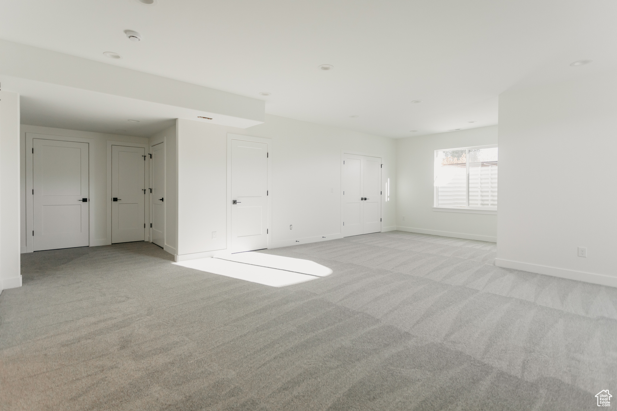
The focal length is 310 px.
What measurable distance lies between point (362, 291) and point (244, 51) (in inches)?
121

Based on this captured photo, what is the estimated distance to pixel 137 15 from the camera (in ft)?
8.91

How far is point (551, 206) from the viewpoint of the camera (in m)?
4.39

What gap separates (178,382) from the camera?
1.95 m

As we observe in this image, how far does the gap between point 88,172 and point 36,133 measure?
1.07 metres

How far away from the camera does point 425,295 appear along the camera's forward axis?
3.56m

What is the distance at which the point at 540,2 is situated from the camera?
2486mm

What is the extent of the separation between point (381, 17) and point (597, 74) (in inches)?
132

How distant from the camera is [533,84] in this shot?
4.39 meters

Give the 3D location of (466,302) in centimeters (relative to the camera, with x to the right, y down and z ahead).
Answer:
(172, 105, 336)

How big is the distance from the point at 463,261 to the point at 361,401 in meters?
4.24

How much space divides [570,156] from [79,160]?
28.0 feet

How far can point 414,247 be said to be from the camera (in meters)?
6.54

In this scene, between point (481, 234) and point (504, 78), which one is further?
point (481, 234)

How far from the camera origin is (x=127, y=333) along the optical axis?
2.61m

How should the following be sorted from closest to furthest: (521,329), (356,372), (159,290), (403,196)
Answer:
(356,372)
(521,329)
(159,290)
(403,196)

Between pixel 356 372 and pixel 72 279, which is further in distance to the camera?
pixel 72 279

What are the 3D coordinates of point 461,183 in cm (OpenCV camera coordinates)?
(395, -56, 796)

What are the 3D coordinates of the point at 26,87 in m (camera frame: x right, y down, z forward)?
(-3.25, -1.36, 3.57)

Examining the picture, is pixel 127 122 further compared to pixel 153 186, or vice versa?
pixel 153 186

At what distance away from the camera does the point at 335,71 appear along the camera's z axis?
399 centimetres

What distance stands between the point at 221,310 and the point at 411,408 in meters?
2.01

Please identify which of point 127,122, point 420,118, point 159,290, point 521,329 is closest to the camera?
point 521,329
